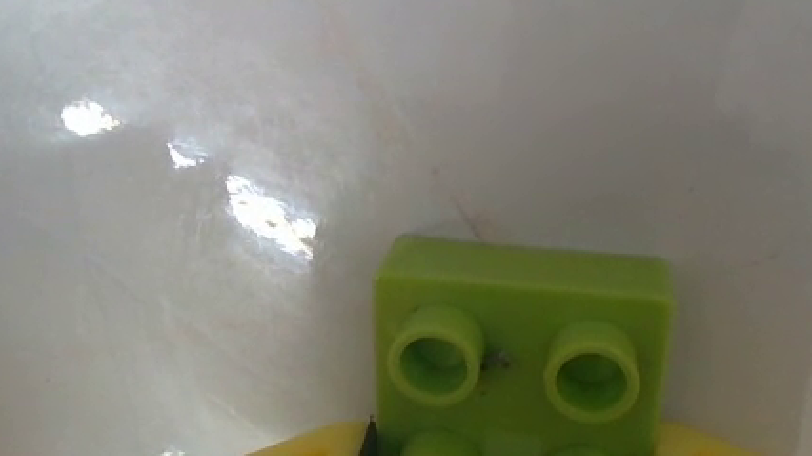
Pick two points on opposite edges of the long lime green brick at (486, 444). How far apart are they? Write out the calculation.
Real size ≈ 3.1 cm
Edges: (380, 444), (652, 444)
Size in pixels = 652 − 380 = 272 px
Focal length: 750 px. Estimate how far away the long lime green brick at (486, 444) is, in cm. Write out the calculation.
Distance = focal length × real size ÷ size in pixels = 750 × 3.1 ÷ 272 = 8.5 cm
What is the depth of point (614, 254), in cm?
8.5
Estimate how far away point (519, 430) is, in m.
0.083
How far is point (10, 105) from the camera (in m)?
0.088
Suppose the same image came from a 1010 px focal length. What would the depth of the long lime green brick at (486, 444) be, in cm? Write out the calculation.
Distance = focal length × real size ÷ size in pixels = 1010 × 3.1 ÷ 272 = 11.5 cm
